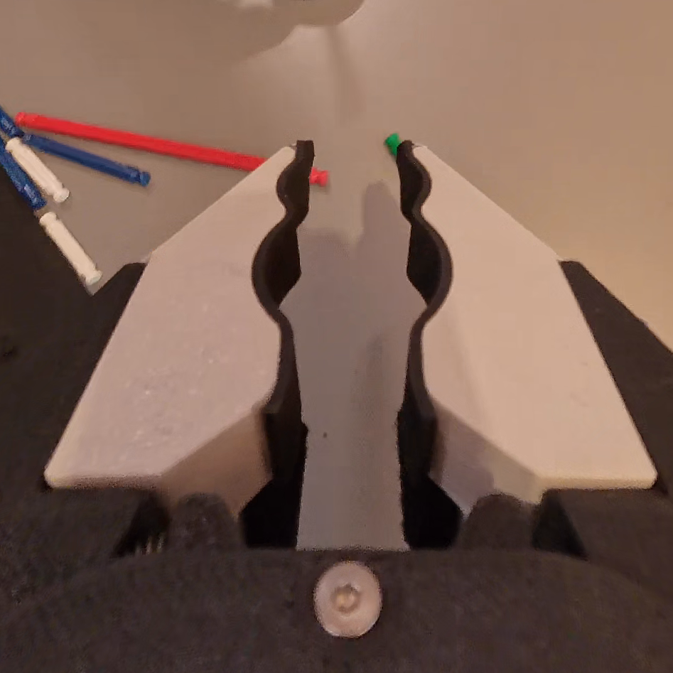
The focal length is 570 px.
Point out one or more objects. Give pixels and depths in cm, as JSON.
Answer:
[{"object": "counter", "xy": [633, 38], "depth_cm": 19.2}]

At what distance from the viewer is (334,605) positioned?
57mm

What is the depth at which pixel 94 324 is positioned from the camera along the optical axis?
0.084 m

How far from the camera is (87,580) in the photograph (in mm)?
58

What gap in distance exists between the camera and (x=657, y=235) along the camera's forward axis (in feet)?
0.641

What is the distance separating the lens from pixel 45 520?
0.215 ft

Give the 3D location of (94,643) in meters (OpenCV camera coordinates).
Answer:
(-0.019, 0.023, 0.055)

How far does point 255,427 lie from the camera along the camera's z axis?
0.073 m

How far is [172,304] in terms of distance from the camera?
0.285 ft

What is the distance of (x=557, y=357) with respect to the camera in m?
0.079
